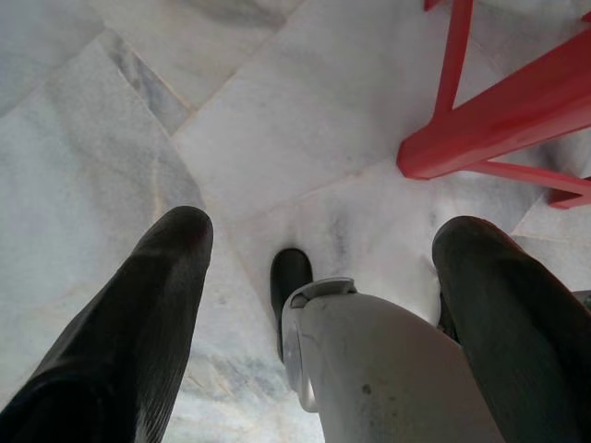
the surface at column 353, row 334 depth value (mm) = 176
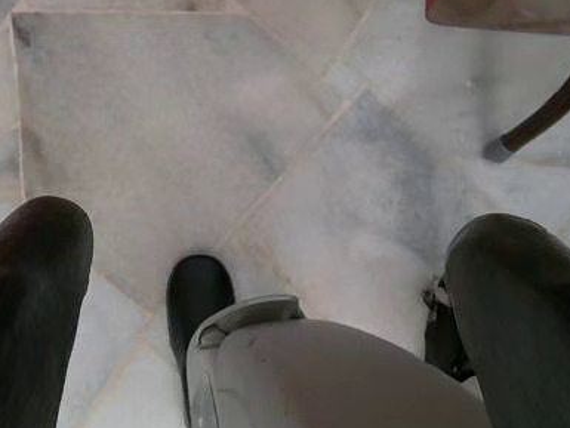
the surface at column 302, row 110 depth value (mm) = 656
